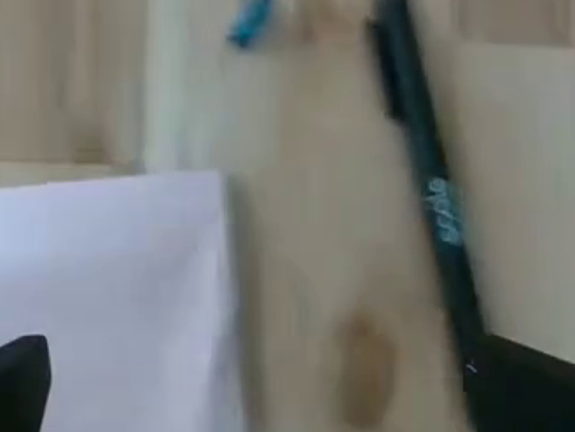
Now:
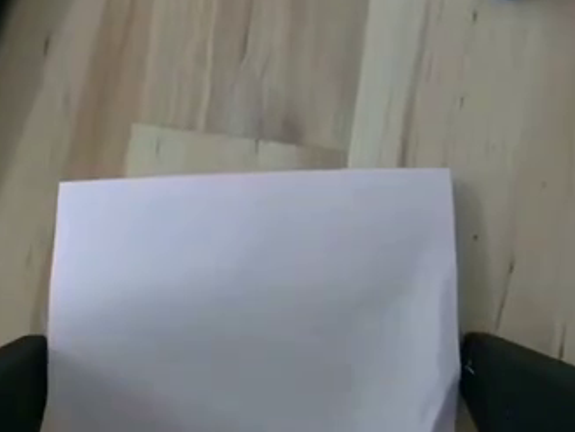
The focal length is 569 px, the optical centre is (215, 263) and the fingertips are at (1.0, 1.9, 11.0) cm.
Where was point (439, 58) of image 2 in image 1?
[200, 93]
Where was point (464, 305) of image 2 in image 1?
[239, 259]
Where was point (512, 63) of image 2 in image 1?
[250, 92]
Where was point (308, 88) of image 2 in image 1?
[112, 122]
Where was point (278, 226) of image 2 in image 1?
[100, 219]
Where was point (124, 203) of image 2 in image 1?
out of view
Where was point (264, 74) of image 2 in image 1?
[80, 115]
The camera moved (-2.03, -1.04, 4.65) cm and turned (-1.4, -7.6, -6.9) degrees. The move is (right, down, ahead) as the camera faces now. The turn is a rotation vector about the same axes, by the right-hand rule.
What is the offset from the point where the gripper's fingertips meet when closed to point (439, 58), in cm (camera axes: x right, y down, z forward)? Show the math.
In image 1: (200, 93)
Lens distortion: small
With the camera's turn undone = (200, 93) rotated by (1.4, 7.6, 6.9) degrees = (297, 80)
Disparity in x = 297 - 439 = -142 px
Pixels from centre = 297 - 215 = 82 px
Depth = (focal length * move right - pixels from centre * move ahead) / disparity = (569 * (-2.03) - 82 * 4.65) / (-142) = (-1155.07 - 381.3) / (-142) = -1536.37 / (-142) = 10.8 cm
Right of the camera = (x - centre x) * depth / focal length = (439 - 215) * 10.8 / 569 = 4.3 cm
Down from the camera = (y - centre y) * depth / focal length = (58 - 263) * 10.8 / 569 = -3.9 cm
Offset = (right, down, depth) - fingertips = (4.3, -3.9, 10.8) - (1.0, 1.9, 11.0) = (3.3, -5.8, -0.2) cm
Would closing now pinch that exact spot? no
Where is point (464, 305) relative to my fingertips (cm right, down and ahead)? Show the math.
In image 1: (239, 259)
Lens distortion: small
With the camera's turn undone = (239, 259) rotated by (1.4, 7.6, 6.9) degrees = (316, 252)
Disparity in x = 316 - 464 = -148 px
Pixels from centre = 316 - 215 = 101 px
Depth = (focal length * move right - pixels from centre * move ahead) / disparity = (569 * (-2.03) - 101 * 4.65) / (-148) = (-1155.07 - 469.65) / (-148) = -1624.72 / (-148) = 11.0 cm
Right of the camera = (x - centre x) * depth / focal length = (464 - 215) * 11.0 / 569 = 4.8 cm
Down from the camera = (y - centre y) * depth / focal length = (305 - 263) * 11.0 / 569 = 0.8 cm
Offset = (right, down, depth) - fingertips = (4.8, 0.8, 11.0) - (1.0, 1.9, 11.0) = (3.8, -1.1, 0.0) cm
Would closing now pinch that exact spot? maybe
